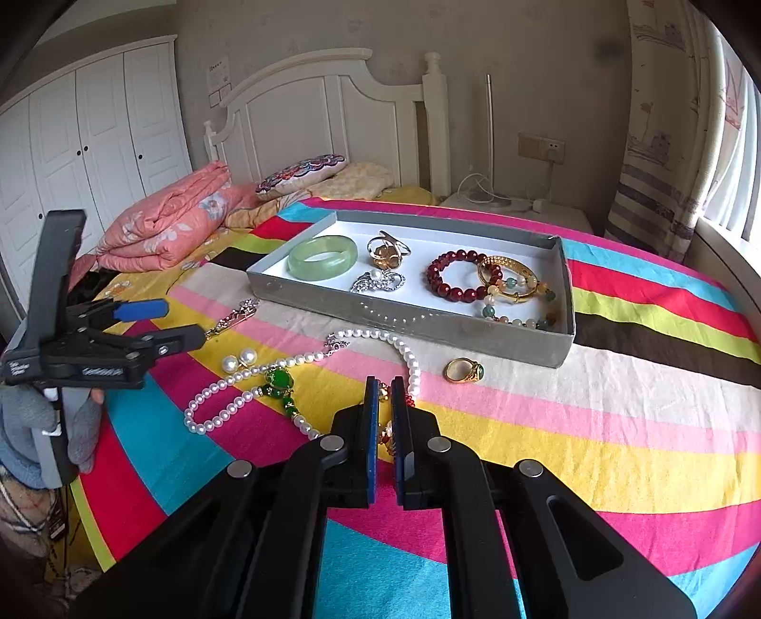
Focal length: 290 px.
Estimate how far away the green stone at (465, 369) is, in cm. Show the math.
True span ≈ 2.7 cm
Edge pixels: (442, 372), (483, 368)
Span in pixels = sqrt((483 - 442)^2 + (372 - 368)^2) = 41 px
Depth = focal length * true span / span in pixels = 290 * 2.7 / 41 = 19.1 cm
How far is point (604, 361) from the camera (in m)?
0.176
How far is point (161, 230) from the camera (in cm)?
80.0
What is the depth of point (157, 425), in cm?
16.7
